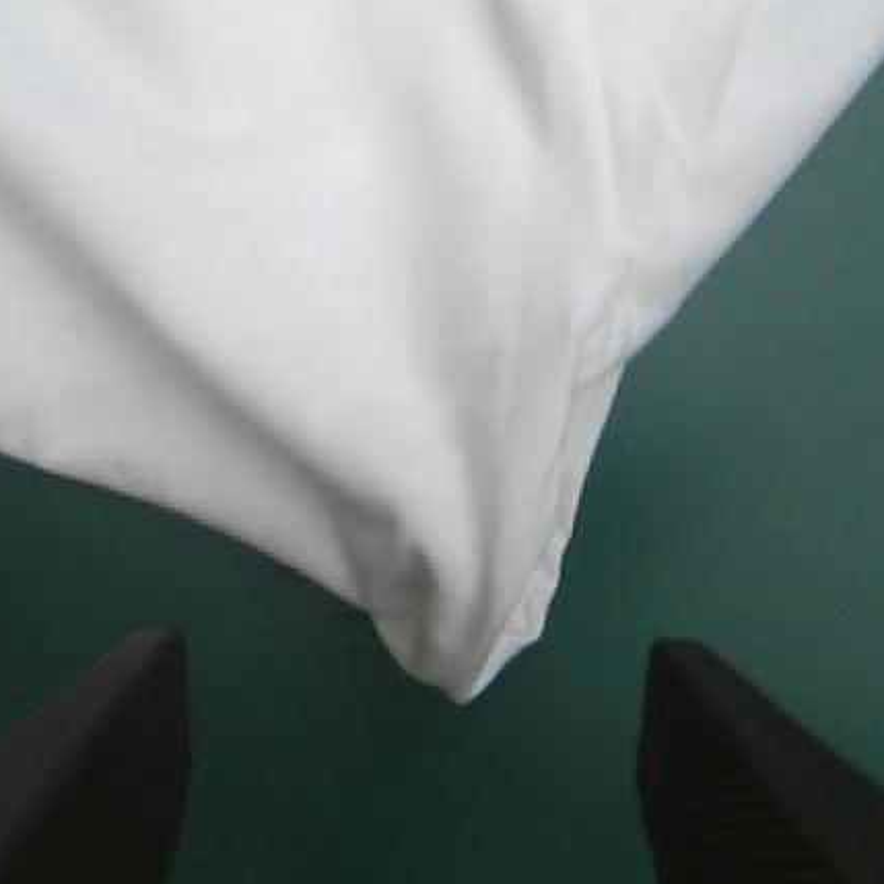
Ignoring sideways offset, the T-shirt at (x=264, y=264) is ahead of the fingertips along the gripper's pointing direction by 8.6 centimeters.
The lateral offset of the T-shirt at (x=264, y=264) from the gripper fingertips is 2.7 centimeters to the left.
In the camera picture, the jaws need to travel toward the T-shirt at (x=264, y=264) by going up.
